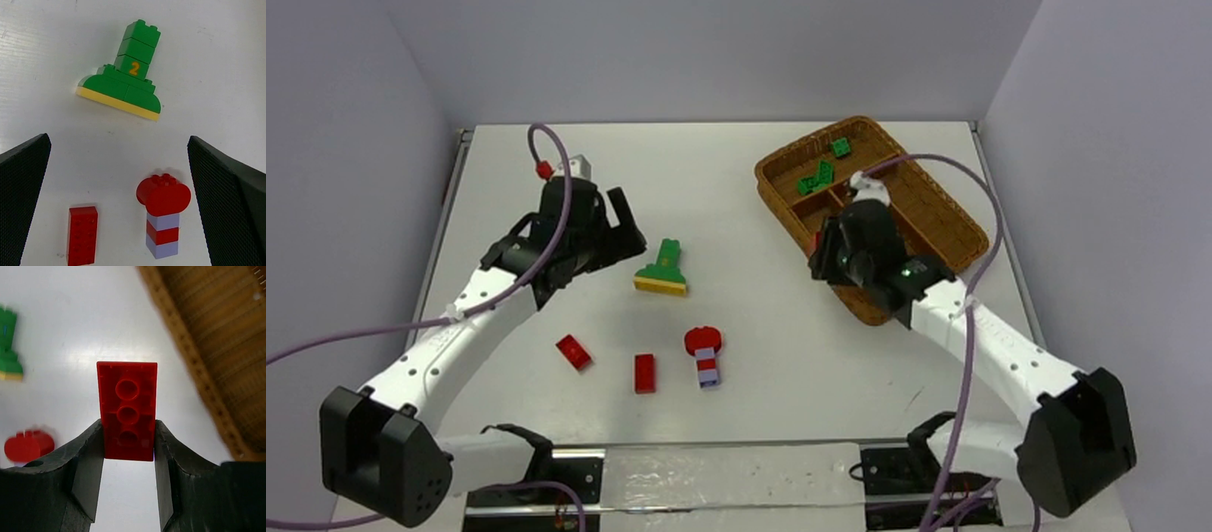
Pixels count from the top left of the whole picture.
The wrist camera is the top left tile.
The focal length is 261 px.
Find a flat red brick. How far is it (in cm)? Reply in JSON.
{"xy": [82, 234], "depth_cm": 29.7}
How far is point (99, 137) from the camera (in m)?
0.311
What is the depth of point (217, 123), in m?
0.368
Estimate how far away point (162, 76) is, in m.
0.330
